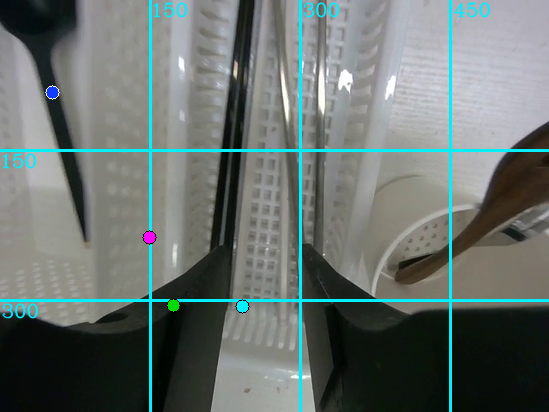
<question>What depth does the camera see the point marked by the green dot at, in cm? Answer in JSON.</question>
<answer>{"estimate_cm": 8.2}</answer>
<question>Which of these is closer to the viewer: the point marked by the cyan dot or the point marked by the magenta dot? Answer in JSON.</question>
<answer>{"estimate": "point marked by the magenta dot"}</answer>
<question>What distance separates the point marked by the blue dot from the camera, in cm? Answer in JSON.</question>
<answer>{"estimate_cm": 19.3}</answer>
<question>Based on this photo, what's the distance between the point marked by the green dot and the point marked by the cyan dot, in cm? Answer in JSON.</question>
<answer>{"estimate_cm": 16.1}</answer>
